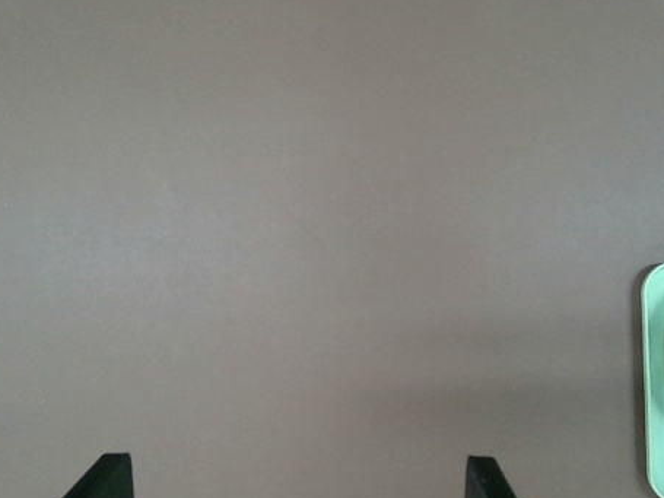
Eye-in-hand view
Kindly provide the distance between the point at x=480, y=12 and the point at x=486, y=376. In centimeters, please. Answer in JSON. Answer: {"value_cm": 39.8}
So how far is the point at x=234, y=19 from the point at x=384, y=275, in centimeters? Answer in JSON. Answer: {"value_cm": 32.2}
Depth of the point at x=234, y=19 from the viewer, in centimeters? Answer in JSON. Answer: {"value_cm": 62.7}
